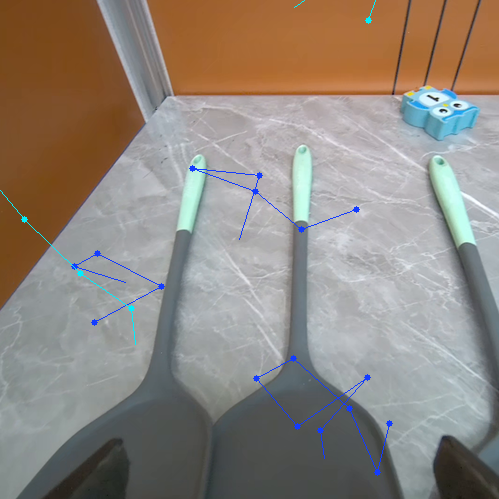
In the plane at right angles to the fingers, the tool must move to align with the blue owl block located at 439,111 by 16.0 cm to the right and 8.2 cm up.
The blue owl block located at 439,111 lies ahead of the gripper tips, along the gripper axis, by 29.7 cm.
